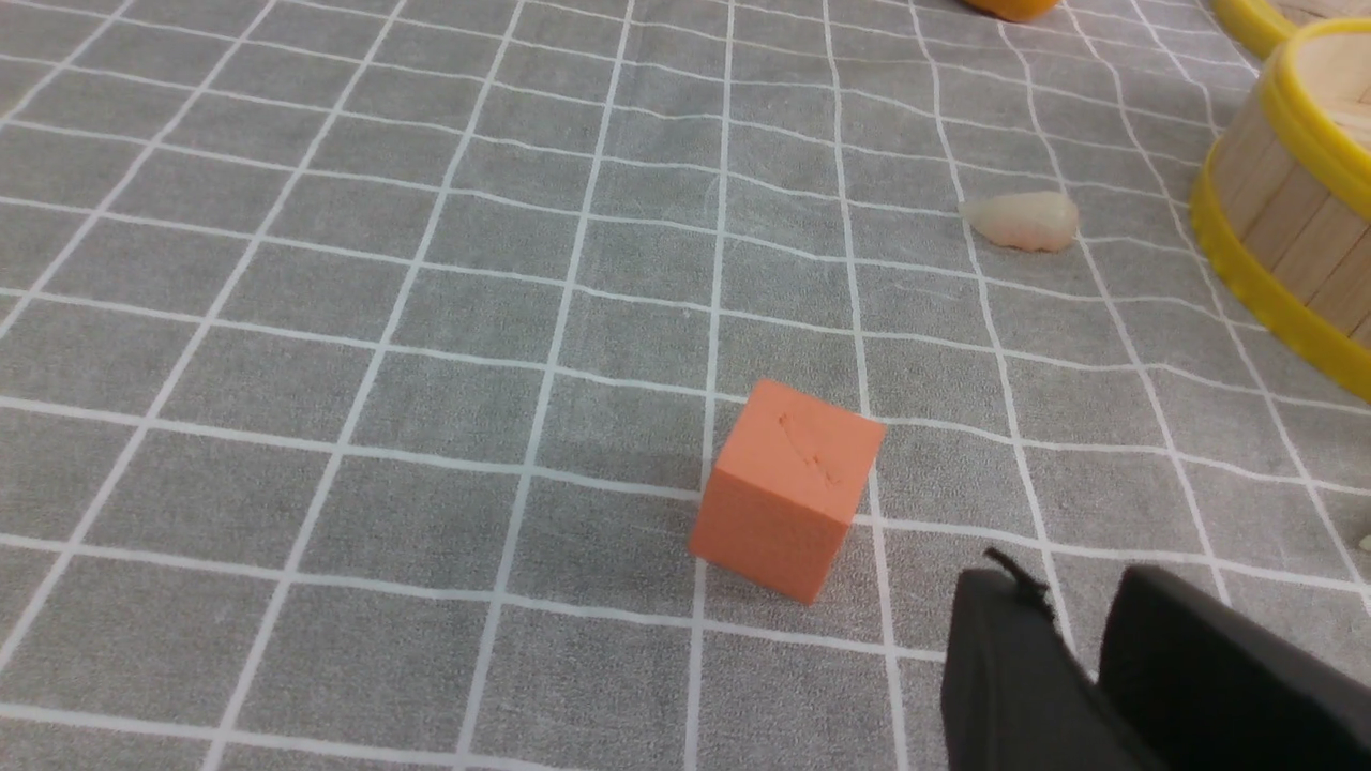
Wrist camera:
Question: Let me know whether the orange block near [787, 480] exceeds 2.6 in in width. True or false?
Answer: false

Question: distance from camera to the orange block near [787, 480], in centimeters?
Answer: 22.5 cm

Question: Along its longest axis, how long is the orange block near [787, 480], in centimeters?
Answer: 4.8 cm

